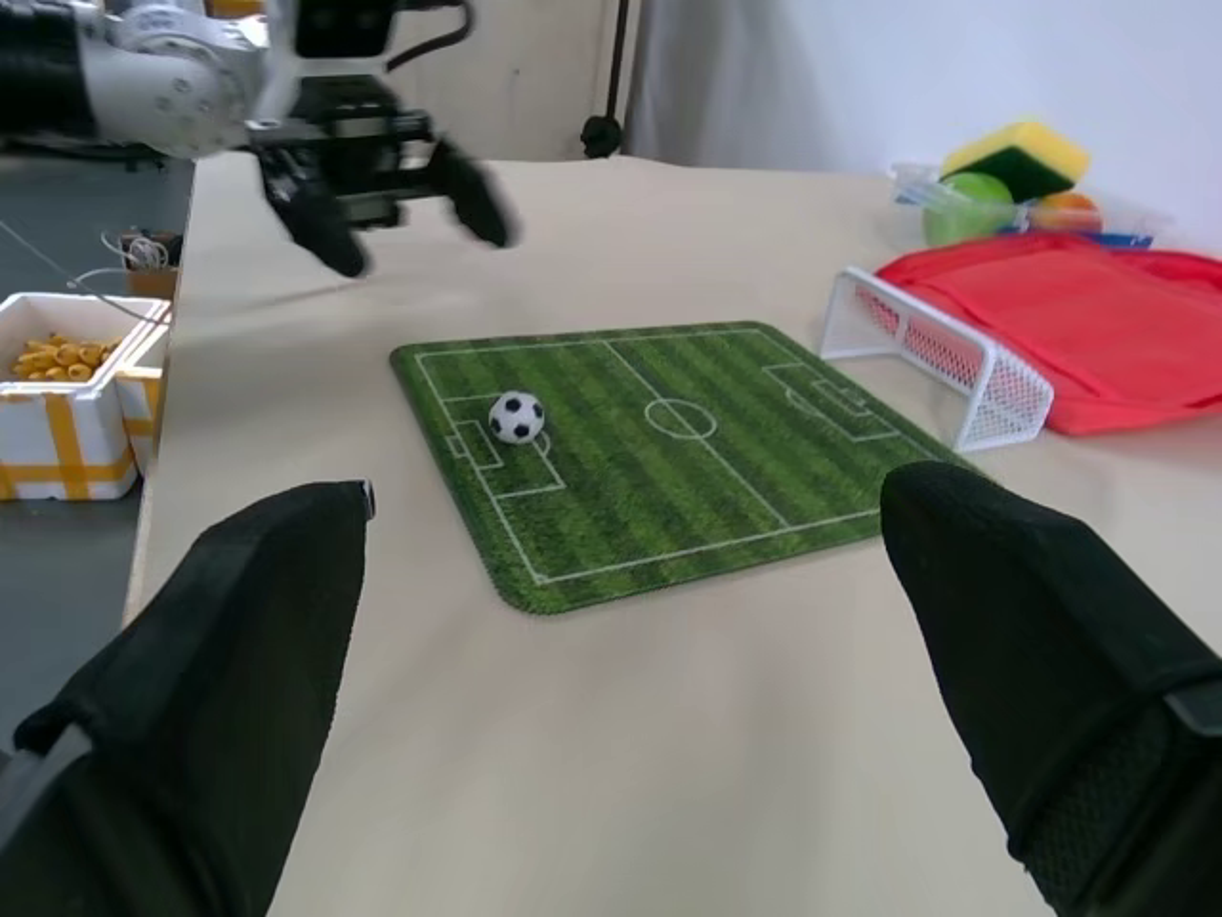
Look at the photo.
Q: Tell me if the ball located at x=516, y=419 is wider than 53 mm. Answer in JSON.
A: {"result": false}
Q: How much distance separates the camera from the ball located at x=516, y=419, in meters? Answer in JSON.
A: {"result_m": 0.315}
